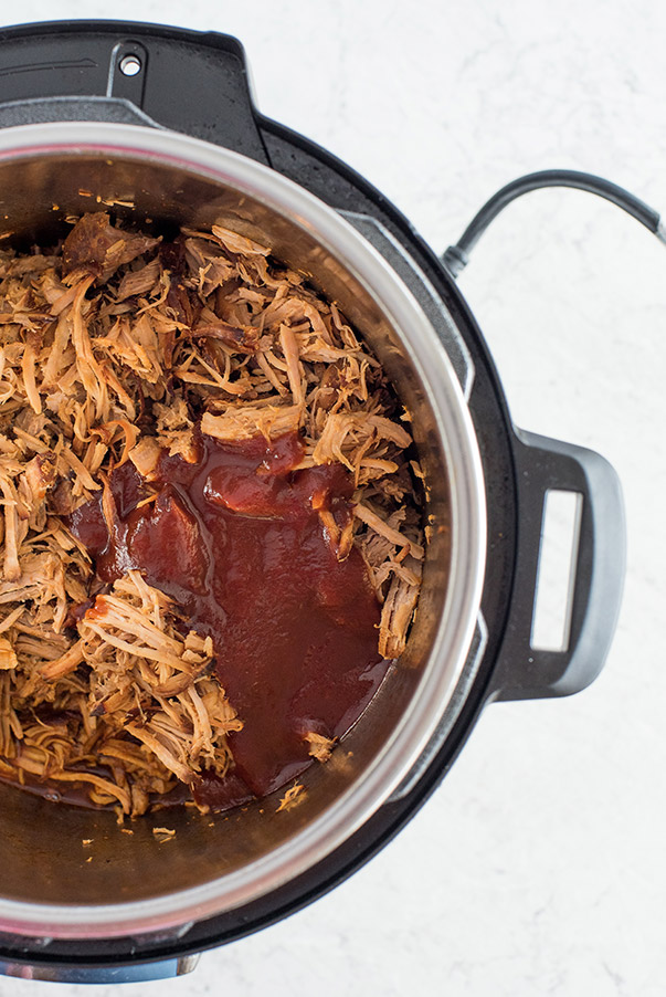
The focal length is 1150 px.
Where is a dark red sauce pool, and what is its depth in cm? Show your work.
Pixel: (254, 593)
Edges: (201, 440), (307, 762)
Size in pixels = √((307 − 201)² + (762 − 440)²) = 339 px
Actual size ≈ 11.1 cm
Depth = focal length × actual size ÷ size in pixels = 1150 × 11.1 ÷ 339 = 37.7 cm
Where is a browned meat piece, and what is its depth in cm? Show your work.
Pixel: (102, 247)
Edges: (63, 250), (157, 243)
Size in pixels = √((157 − 63)² + (250 − 243)²) = 94 px
Actual size ≈ 3.1 cm
Depth = focal length × actual size ÷ size in pixels = 1150 × 3.1 ÷ 94 = 37.9 cm
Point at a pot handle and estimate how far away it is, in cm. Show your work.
Pixel: (588, 578)
Edges: (550, 695), (574, 448)
Size in pixels = √((574 − 550)² + (695 − 448)²) = 248 px
Actual size ≈ 8.1 cm
Depth = focal length × actual size ÷ size in pixels = 1150 × 8.1 ÷ 248 = 37.6 cm
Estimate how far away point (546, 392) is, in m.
0.49
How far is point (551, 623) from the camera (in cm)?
49.4
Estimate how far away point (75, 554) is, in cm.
39.0
